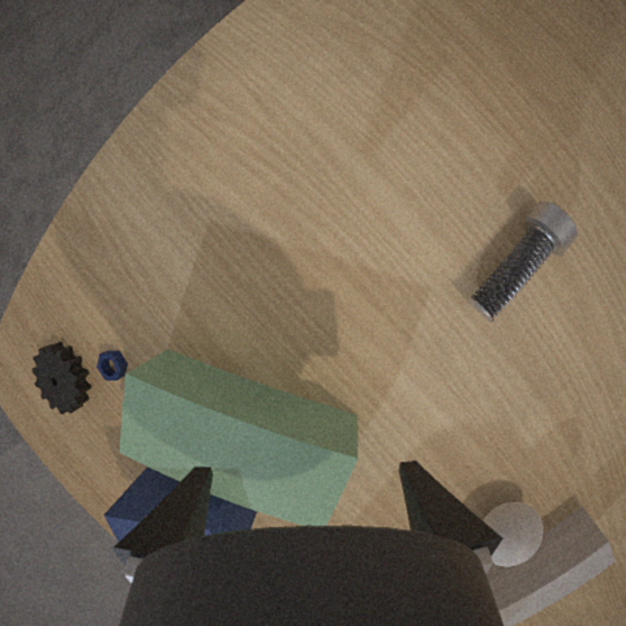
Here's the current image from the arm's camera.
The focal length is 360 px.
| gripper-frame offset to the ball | 0.112 metres right, 0.072 metres down and 0.003 metres forward |
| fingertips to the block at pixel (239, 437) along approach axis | 0.029 metres |
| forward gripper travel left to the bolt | 0.049 metres |
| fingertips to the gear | 0.167 metres |
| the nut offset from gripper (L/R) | 0.114 metres left |
